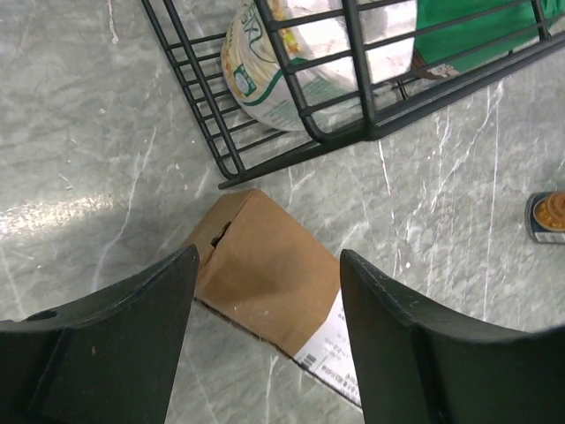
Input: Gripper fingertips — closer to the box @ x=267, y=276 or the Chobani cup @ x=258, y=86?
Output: The nearer one: the box.
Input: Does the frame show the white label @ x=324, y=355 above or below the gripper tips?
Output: The white label @ x=324, y=355 appears below the gripper tips in the frame.
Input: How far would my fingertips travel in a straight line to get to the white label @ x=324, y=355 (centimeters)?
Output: Around 10.1 cm, I'd say.
